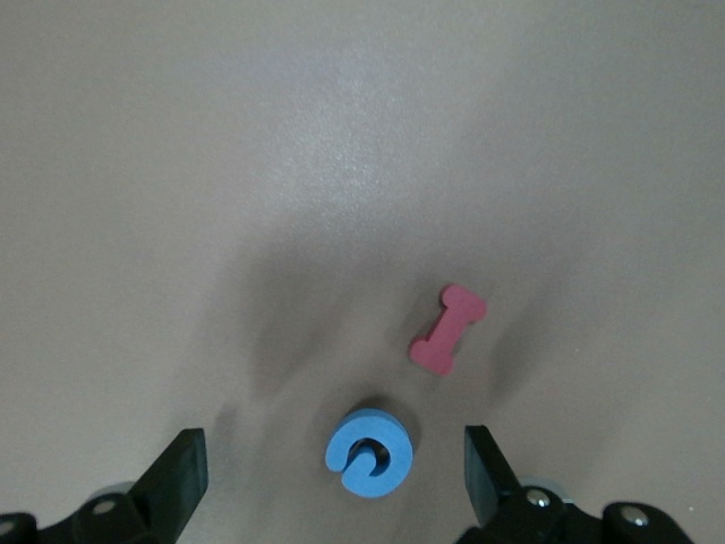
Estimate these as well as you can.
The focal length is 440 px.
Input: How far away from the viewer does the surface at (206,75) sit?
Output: It's roughly 15.9 cm from the lens.
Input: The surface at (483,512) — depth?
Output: 12.4 cm, roughly.
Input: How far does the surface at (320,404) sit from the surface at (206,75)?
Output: My estimate is 12.9 cm.
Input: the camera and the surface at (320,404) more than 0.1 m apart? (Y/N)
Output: Y
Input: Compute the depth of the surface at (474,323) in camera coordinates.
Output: About 16.6 cm.
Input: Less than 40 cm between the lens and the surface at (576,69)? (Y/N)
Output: Y
